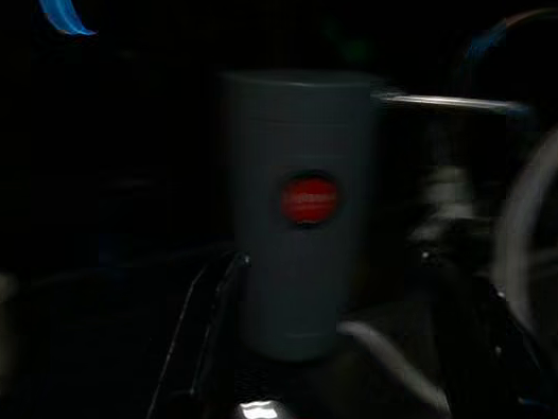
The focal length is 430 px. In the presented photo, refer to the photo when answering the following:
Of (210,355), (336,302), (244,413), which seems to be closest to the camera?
(210,355)

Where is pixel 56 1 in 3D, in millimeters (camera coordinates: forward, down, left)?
(353, -165, 176)

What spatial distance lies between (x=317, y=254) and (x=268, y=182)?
0.074 m

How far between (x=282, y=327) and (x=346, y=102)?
0.194 m

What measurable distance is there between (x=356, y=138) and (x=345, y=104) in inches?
1.09

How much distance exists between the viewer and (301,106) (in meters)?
0.291

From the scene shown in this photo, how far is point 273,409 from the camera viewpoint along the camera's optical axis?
0.306 meters

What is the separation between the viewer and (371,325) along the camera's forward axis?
453 millimetres

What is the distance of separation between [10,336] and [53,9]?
260 millimetres

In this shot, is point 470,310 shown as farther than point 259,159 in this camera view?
No

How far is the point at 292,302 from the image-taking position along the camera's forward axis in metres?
0.360

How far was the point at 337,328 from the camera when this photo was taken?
1.287ft

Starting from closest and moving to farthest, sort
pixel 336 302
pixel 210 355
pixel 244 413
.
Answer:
pixel 210 355, pixel 244 413, pixel 336 302

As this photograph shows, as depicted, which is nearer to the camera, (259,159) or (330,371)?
(259,159)

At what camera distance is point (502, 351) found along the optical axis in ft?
0.225

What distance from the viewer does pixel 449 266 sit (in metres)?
0.089

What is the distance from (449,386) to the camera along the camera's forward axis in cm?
8.2

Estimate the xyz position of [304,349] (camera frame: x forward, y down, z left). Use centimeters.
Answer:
(37.9, 12.4, -2.3)

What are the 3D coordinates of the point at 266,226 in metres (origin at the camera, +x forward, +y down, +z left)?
(0.330, 0.013, 0.009)

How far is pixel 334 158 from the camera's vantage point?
1.016 ft

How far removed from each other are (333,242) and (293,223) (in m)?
0.041

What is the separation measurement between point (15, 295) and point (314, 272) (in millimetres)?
265

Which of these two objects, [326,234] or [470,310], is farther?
[326,234]
